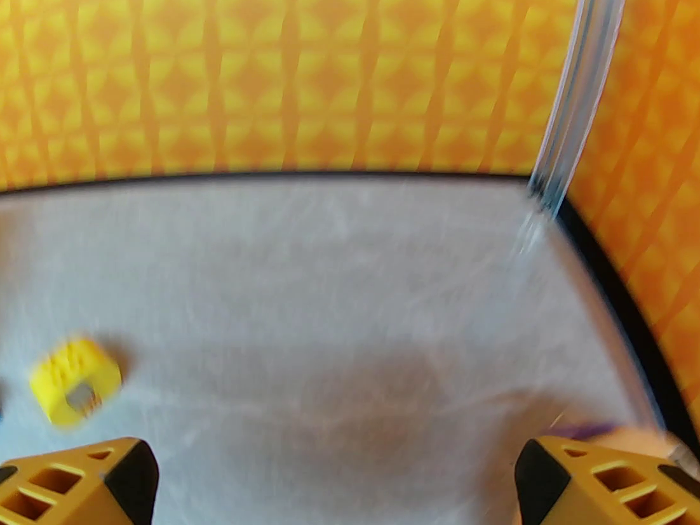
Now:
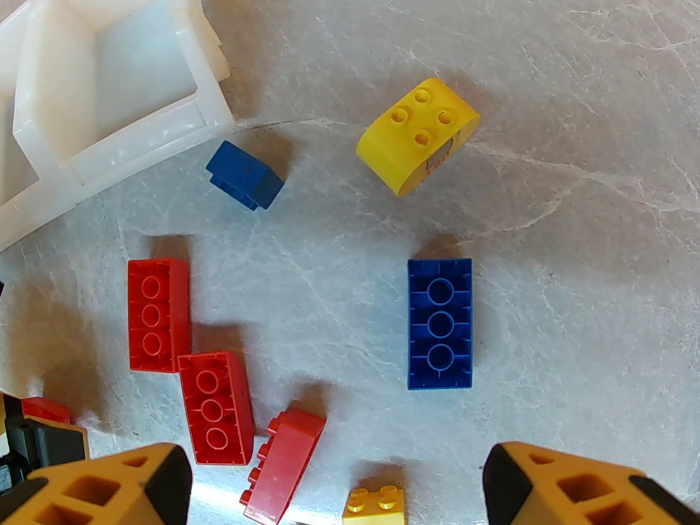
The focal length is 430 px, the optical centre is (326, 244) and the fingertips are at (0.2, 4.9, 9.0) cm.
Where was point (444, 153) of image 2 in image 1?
[91, 395]
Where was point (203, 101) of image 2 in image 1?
out of view
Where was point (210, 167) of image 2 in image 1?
out of view
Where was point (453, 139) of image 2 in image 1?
[90, 381]
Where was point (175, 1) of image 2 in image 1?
out of view
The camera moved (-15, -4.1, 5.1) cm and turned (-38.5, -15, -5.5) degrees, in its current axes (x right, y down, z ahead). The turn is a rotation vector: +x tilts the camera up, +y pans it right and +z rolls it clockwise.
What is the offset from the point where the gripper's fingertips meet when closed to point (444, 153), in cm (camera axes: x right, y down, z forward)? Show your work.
Match in image 1: (91, 395)
Lens distortion: too large to triangulate
Depth by eye ~ 22.0 cm
Right of the camera ~ 6.3 cm
Down from the camera ~ -4.9 cm
From the fingertips = (right, down, depth) - fingertips = (6.3, -4.9, 22.0) - (0.2, 4.9, 9.0) = (6.1, -9.8, 13.0) cm
Between the fingers? no
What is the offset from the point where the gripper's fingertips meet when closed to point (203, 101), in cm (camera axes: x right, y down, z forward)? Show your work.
Match in image 1: out of view, so can't triangulate
Depth by eye ~ 21.8 cm
Right of the camera ~ -6.8 cm
Down from the camera ~ -7.8 cm
From the fingertips = (right, down, depth) - fingertips = (-6.8, -7.8, 21.8) - (0.2, 4.9, 9.0) = (-7.0, -12.7, 12.8) cm
Between the fingers? no
